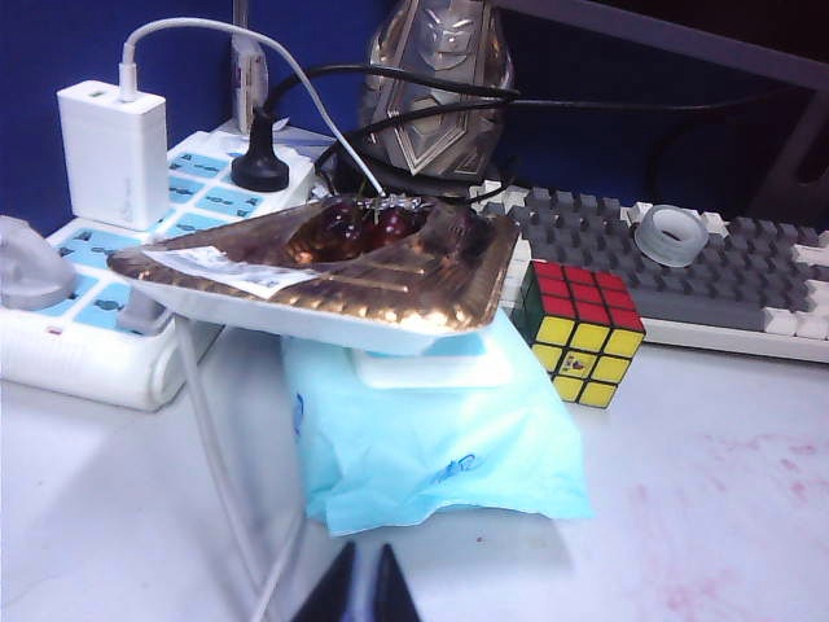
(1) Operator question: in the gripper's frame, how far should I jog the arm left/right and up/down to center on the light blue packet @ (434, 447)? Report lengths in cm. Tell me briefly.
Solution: It's 1.2 cm right and 7.8 cm down.
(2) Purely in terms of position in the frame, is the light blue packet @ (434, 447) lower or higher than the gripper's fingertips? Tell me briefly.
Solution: The light blue packet @ (434, 447) is higher in the frame.
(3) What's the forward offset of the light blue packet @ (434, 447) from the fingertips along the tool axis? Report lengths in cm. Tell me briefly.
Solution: Around 11.0 cm forward.
